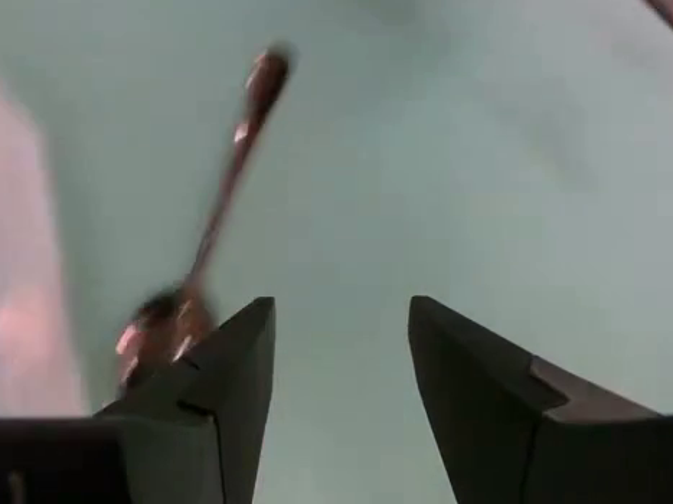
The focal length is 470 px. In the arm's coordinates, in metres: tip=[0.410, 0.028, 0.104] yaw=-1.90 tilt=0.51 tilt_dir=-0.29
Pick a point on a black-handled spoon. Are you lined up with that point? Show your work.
Black-handled spoon: at (212, 231)
Where the gripper would land: (339, 317)
Gap right in the picture: about -0.056 m
Gap up in the picture: about 0.038 m
Picture right, in the arm's axes = (cos(yaw), sin(yaw)) = (cos(-1.90), sin(-1.90)) = (-0.323, -0.946)
Picture up, in the arm's axes = (-sin(yaw), cos(yaw)) = (0.946, -0.323)
Move = gap right * picture right + gap up * picture up = -0.056 * (-0.323, -0.946) + 0.038 * (0.946, -0.323) = (0.054, 0.041) m
Target = tip + move = (0.410, 0.028) + (0.054, 0.041) = (0.464, 0.069) m
Distance to move = sqrt(0.054^2 + 0.041^2) = 0.068 m
Lined up (within 0.02 m)? 0.068 >= 0.02, so no
